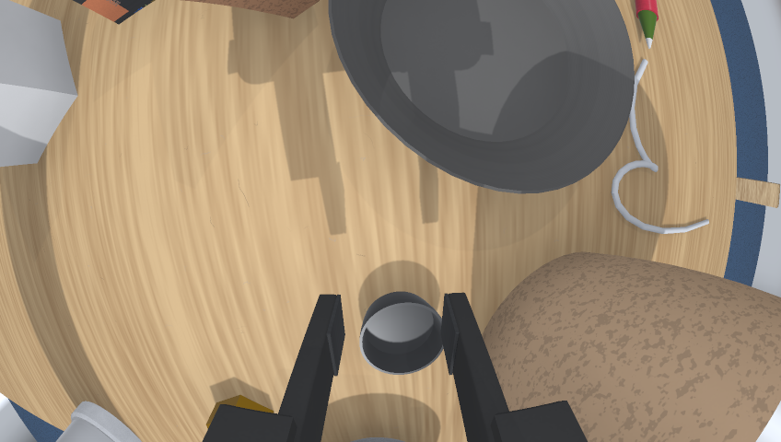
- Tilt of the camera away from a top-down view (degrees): 13
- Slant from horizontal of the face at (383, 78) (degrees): 56
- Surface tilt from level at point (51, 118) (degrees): 90
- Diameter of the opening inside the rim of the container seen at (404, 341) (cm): 4
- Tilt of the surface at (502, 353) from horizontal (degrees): 80
